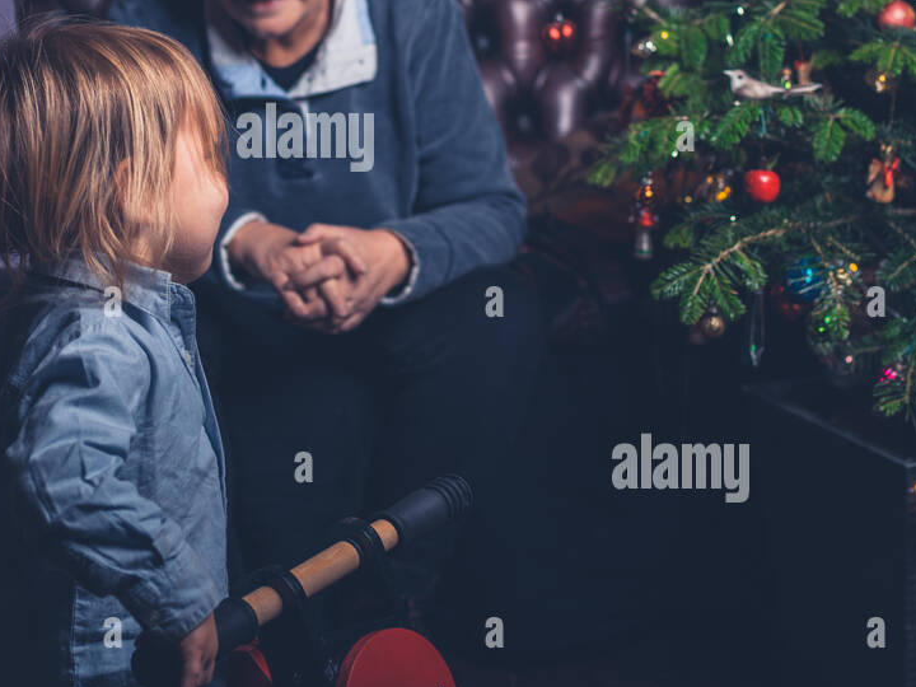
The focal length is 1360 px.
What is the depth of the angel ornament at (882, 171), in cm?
182.2
